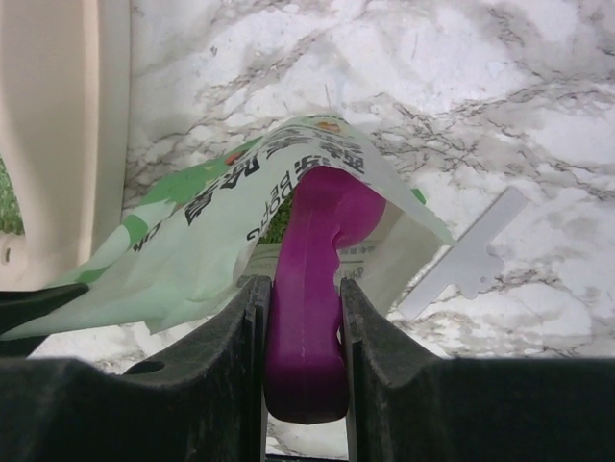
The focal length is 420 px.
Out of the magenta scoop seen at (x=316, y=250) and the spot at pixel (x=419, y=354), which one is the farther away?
magenta scoop seen at (x=316, y=250)
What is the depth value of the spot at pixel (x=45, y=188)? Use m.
0.307
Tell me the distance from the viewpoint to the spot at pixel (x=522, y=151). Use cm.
34.8
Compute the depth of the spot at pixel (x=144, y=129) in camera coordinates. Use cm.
40.5
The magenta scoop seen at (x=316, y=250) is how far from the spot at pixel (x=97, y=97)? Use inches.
10.0
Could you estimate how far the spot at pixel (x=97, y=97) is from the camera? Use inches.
12.4
